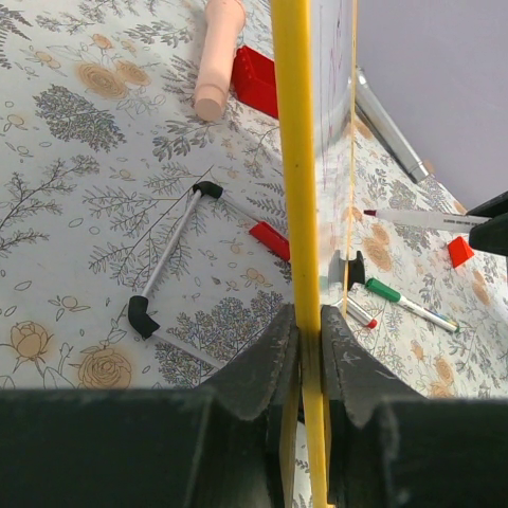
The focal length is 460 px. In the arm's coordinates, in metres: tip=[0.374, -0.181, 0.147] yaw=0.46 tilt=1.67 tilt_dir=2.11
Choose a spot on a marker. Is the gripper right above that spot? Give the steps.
Marker: pixel (374, 285)
Spot straight below the gripper: (140, 458)
Offset right in the picture ~ 0.177 m
Offset up in the picture ~ 0.217 m
Picture right, in the arm's axes = (cos(yaw), sin(yaw)) = (cos(0.46), sin(0.46)) = (0.896, 0.444)
Picture up, in the arm's axes = (-sin(yaw), cos(yaw)) = (-0.444, 0.896)
Move = offset right * picture right + offset up * picture up = 0.177 * (0.896, 0.444) + 0.217 * (-0.444, 0.896) = (0.062, 0.273) m
New position = tip + move = (0.374, -0.181) + (0.062, 0.273) = (0.436, 0.092) m
Distance to move = sqrt(0.062**2 + 0.273**2) = 0.280 m
Lined up (within 0.02 m)? 0.280 >= 0.02, so no
